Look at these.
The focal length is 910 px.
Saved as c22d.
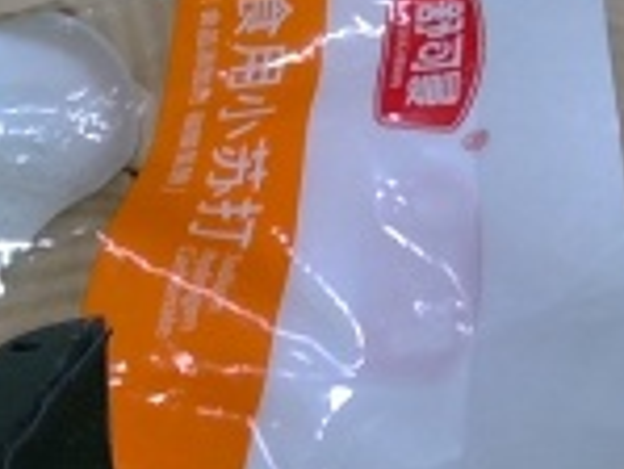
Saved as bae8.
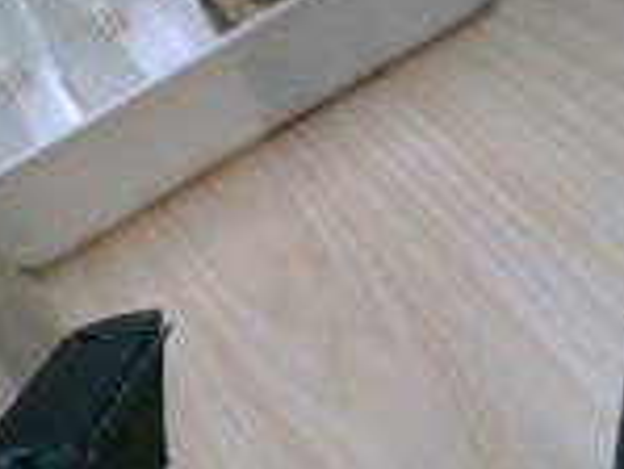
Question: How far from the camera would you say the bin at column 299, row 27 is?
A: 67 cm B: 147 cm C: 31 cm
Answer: C

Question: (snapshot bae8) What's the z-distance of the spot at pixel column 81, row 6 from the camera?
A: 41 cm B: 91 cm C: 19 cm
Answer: A

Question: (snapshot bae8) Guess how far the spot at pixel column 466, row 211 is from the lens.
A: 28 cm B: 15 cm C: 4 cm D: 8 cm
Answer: A

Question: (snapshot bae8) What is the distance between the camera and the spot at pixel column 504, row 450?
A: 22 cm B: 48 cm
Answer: A

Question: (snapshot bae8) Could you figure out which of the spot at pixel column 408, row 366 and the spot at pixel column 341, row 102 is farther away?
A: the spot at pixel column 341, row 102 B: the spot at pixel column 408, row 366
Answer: A

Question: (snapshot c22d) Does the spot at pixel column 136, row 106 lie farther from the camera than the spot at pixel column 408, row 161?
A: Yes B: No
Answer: A

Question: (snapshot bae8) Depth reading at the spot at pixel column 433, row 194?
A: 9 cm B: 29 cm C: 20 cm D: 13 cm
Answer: B

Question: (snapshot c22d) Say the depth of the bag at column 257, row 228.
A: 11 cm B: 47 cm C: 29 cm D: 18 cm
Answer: D

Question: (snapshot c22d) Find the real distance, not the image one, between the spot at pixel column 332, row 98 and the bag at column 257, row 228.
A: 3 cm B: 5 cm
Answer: A

